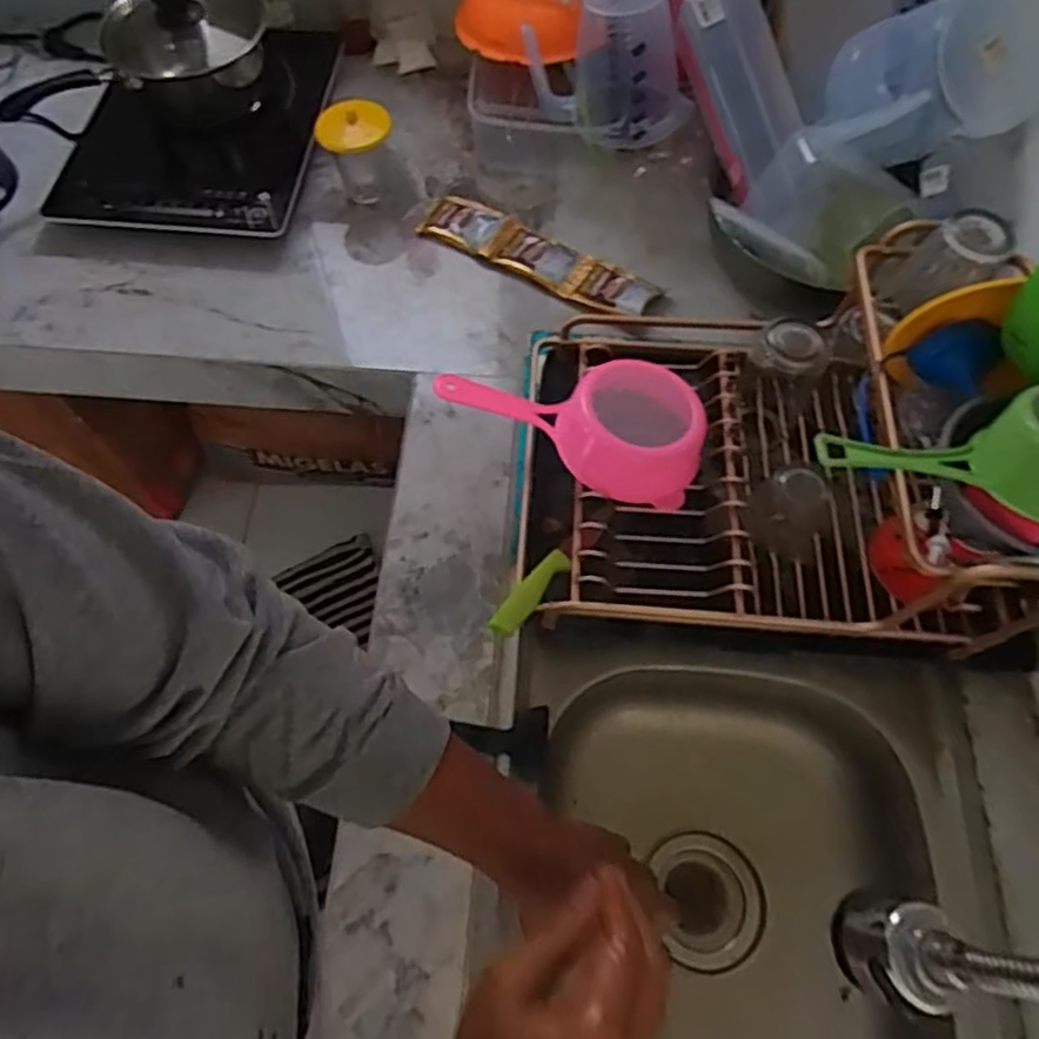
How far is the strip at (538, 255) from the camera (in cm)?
89.7
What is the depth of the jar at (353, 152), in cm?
92.5
